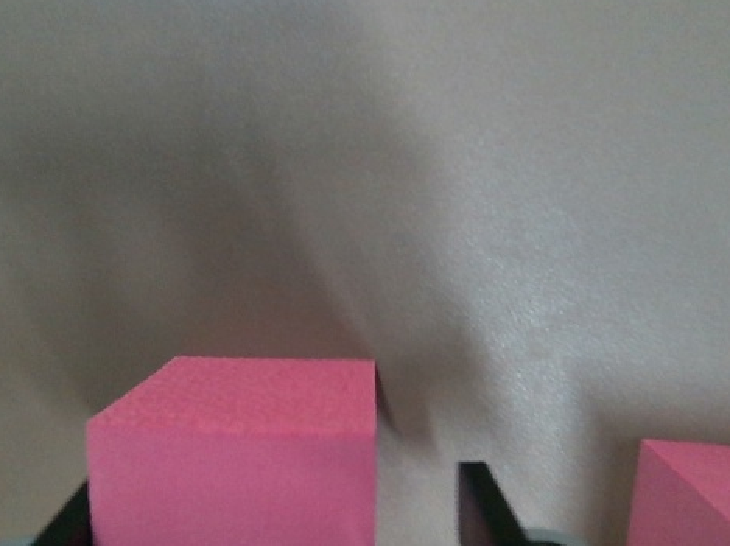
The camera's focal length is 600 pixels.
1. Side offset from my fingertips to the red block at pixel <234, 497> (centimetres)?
left by 0.9 cm
